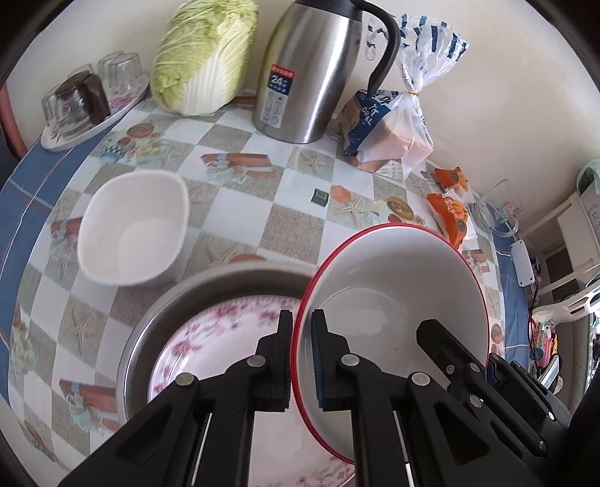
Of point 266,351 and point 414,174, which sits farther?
point 414,174

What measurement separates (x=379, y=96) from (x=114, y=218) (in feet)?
1.219

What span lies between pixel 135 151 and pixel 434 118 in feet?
1.745

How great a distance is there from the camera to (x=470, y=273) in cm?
10.3

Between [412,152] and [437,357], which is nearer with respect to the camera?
[437,357]

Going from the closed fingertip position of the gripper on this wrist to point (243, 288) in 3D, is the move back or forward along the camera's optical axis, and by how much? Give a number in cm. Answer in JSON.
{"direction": "forward", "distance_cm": 3.4}

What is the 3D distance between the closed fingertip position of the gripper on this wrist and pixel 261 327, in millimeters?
58

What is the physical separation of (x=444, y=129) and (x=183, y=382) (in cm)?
54.4

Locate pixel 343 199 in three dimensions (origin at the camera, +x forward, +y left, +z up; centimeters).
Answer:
(29.8, -6.0, 7.8)

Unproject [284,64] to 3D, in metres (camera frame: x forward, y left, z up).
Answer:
(0.212, 0.018, 0.242)

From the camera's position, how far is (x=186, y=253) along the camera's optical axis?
0.217 m

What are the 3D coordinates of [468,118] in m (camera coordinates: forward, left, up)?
(0.307, -0.344, 0.283)

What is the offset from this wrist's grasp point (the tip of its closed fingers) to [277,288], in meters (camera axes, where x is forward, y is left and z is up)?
(0.042, 0.016, 0.011)

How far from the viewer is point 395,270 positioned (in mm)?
133

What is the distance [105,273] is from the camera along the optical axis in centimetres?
18.1

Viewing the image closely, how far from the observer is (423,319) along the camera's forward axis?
0.449 ft

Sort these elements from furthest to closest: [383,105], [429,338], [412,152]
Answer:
[412,152], [383,105], [429,338]

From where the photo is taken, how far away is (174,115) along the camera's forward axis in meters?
0.288

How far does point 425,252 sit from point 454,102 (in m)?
0.413

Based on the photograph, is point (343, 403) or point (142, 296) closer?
point (343, 403)

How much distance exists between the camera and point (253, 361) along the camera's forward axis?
0.253 feet

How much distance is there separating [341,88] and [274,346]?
13.03 inches

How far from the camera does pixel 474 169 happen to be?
405 millimetres

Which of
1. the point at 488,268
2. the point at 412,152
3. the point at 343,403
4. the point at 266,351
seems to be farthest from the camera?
the point at 488,268

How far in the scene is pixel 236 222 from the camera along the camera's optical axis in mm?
245

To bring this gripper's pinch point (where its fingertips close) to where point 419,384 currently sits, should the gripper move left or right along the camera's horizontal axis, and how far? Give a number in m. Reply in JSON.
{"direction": "right", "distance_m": 0.041}

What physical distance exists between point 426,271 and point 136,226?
0.907 feet
